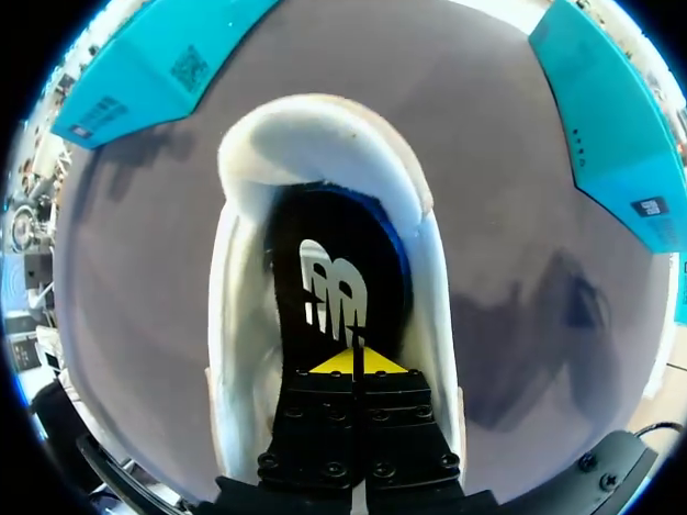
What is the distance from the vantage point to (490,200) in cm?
14.7

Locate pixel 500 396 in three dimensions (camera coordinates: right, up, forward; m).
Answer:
(0.136, -0.123, 0.140)

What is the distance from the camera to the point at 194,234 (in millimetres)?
164

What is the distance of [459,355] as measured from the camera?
14.5 centimetres

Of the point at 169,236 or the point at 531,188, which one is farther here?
the point at 169,236

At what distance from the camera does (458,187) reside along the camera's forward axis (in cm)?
15.0

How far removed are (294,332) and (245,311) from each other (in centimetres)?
3.8

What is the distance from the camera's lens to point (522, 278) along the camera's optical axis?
0.143 meters

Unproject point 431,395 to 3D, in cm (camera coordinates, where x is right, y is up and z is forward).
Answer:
(3.1, -5.0, 6.9)

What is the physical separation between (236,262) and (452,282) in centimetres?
13.5

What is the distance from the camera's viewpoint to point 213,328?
7.3 cm

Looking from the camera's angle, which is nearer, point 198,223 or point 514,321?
point 514,321

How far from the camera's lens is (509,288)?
5.66 inches

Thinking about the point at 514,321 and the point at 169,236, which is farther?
the point at 169,236

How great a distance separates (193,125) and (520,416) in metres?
0.440

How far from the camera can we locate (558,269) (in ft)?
0.458

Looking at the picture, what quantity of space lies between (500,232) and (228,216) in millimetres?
175
